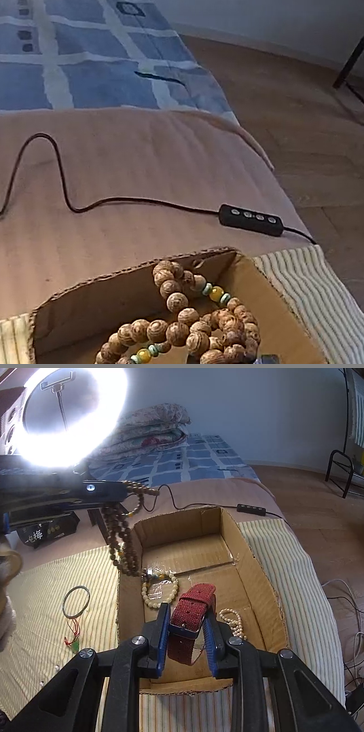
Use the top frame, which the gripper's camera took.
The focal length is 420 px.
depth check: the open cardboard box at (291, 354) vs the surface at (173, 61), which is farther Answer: The surface at (173, 61)
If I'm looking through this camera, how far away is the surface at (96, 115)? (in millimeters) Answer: Roughly 492 mm
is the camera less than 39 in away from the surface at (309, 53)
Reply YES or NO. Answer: NO
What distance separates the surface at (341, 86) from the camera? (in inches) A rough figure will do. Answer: Roughly 74 in
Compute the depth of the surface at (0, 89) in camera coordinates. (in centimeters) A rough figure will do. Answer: Roughly 50 cm
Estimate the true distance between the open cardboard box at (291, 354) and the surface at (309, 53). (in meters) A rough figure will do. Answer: Roughly 1.93 m
